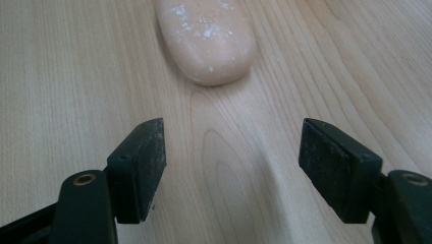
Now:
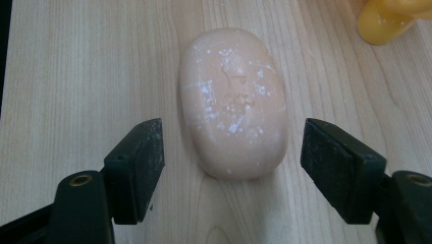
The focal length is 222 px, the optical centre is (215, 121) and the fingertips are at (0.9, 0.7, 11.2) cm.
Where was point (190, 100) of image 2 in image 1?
[167, 23]
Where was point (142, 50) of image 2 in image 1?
[120, 8]
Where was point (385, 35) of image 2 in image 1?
out of view
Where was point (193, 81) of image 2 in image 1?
[168, 9]
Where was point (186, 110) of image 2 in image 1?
[166, 32]
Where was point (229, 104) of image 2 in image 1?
[201, 18]
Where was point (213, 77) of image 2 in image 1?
[184, 2]
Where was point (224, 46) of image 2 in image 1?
out of view
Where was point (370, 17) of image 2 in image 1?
out of view
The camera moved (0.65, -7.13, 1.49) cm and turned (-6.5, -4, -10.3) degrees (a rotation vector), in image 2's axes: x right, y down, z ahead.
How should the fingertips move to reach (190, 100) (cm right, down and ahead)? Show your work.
In image 1: (167, 23)
Lens distortion: small
Corrected for the turn = (167, 23) rotated by (6.5, 4, 10.3) degrees = (202, -14)
Parallax in y = -14 − 100 = -114 px
Pixels from centre = -14 − 121 = -135 px
Depth = (focal length × move down − pixels from centre × move ahead) ÷ parallax = (222 × (-7.13) − (-135) × 1.49) ÷ (-114) = (-1582.86 − (-201.15)) ÷ (-114) = -1381.71 ÷ (-114) = 12.1 cm
Right of the camera = (x − centre x) × depth ÷ focal length = (190 − 215) × 12.1 ÷ 222 = -1.4 cm
Down from the camera = (y − centre y) × depth ÷ focal length = (100 − 121) × 12.1 ÷ 222 = -1.1 cm
From the fingertips = (right, down, depth) − fingertips = (-1.4, -1.1, 12.1) − (0.9, 0.7, 11.2) = (-2.3, -1.8, 0.9) cm
Is that point where the fingertips would close? maybe
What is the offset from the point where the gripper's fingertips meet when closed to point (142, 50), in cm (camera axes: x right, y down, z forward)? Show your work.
In image 1: (120, 8)
Lens distortion: small
Corrected for the turn = (120, 8) rotated by (6.5, 4, 10.3) degrees = (157, -37)
Parallax in y = -37 − 50 = -87 px
Pixels from centre = -37 − 121 = -158 px
Depth = (focal length × move down − pixels from centre × move ahead) ÷ parallax = (222 × (-7.13) − (-158) × 1.49) ÷ (-87) = (-1582.86 − (-235.42)) ÷ (-87) = -1347.44 ÷ (-87) = 15.5 cm
Right of the camera = (x − centre x) × depth ÷ focal length = (142 − 215) × 15.5 ÷ 222 = -5.1 cm
Down from the camera = (y − centre y) × depth ÷ focal length = (50 − 121) × 15.5 ÷ 222 = -5.0 cm
From the fingertips = (right, down, depth) − fingertips = (-5.1, -5.0, 15.5) − (0.9, 0.7, 11.2) = (-6.0, -5.7, 4.3) cm
Is that point where the fingertips would close? no
